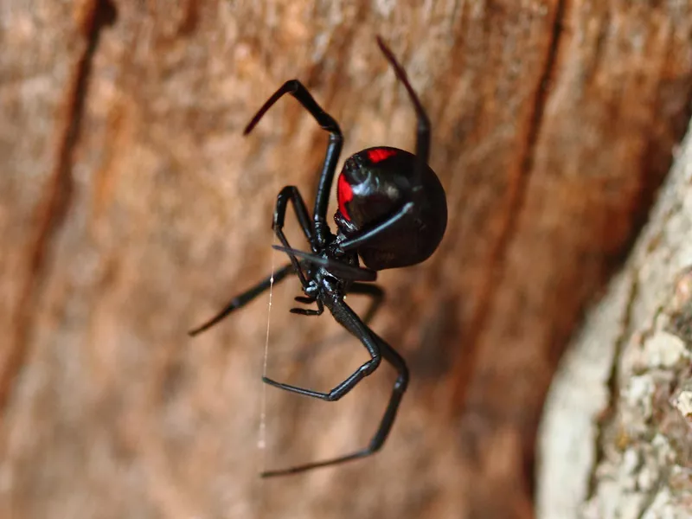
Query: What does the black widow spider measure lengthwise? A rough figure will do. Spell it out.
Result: four centimetres
